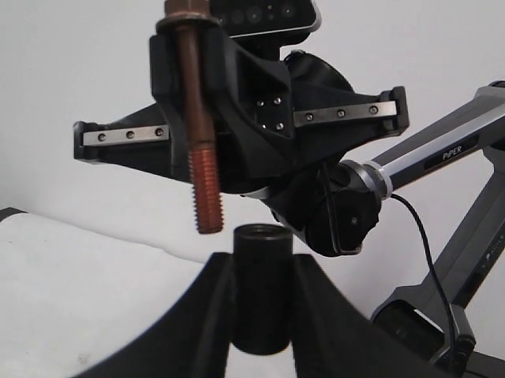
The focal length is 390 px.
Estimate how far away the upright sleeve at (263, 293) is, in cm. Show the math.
Physical size ≈ 3.5 cm
Edge pixels: (263, 224), (263, 355)
Apparent size = 355 - 224 = 131 px
Distance = focal length · physical size / apparent size = 390 · 3.5 / 131 = 10.4 cm
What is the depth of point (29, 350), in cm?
45.2
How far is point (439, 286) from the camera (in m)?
0.438
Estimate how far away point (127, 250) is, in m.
0.752
